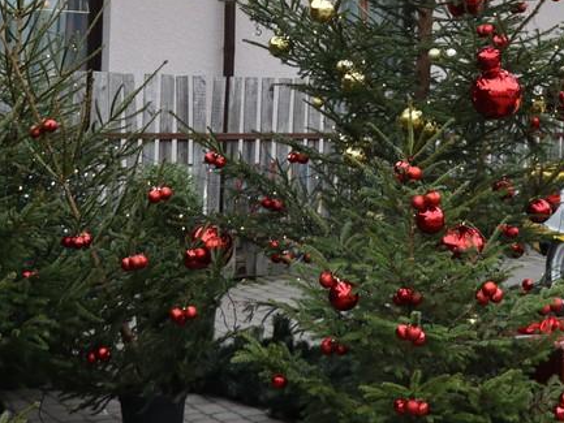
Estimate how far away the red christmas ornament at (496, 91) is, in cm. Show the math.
Endpoints: (470, 94), (521, 94)
Actual span ≈ 22.0 cm
Span in the image = 521 - 470 = 51 px
Focal length ≈ 1330 px
Distance = focal length × actual span / span in the image = 1330 × 22.0 / 51 = 573.7 cm
